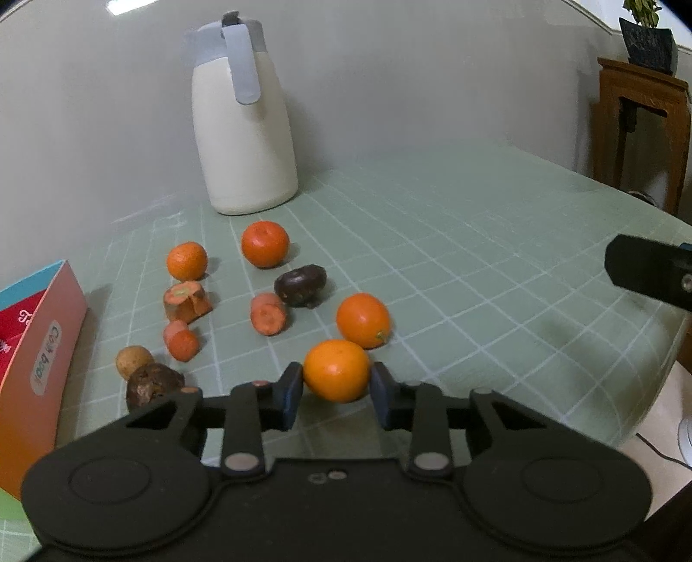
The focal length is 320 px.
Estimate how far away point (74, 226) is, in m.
0.40
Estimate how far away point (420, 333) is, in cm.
18.9
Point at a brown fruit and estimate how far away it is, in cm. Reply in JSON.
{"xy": [149, 384], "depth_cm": 14.2}
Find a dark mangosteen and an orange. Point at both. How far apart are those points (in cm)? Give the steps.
Dark mangosteen: at (300, 285), depth ~ 20.6 cm
Orange: at (336, 369), depth ~ 13.9 cm
Offset across the image ~ 4.6 cm
Depth offset = 20.6 - 13.9 = 6.7 cm
Total distance = sqrt(offset across the image**2 + depth offset**2) = sqrt(4.6**2 + 6.7**2) = 8.1 cm
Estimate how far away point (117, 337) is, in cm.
21.1
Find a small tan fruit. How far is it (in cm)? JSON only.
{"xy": [132, 361], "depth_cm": 15.7}
